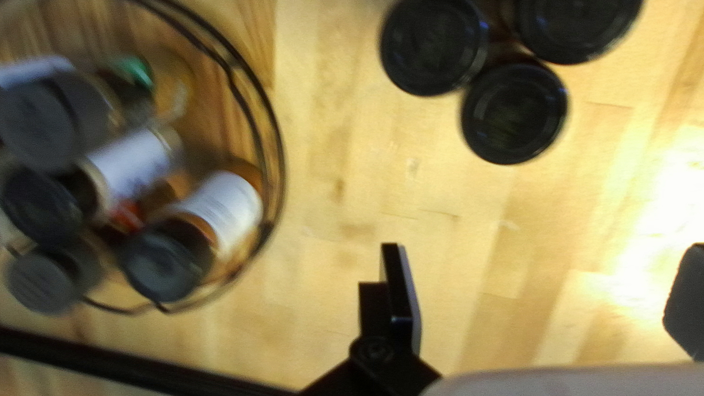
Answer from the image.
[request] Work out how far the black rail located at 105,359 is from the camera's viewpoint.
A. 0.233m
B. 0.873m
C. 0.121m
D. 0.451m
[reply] D. 0.451m
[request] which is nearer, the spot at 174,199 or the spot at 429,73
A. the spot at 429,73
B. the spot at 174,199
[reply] A. the spot at 429,73
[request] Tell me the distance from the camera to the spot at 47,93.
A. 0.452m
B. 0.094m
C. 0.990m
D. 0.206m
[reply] D. 0.206m
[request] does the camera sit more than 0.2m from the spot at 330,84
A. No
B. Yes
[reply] B. Yes
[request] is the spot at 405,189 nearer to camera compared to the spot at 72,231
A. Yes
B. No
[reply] B. No
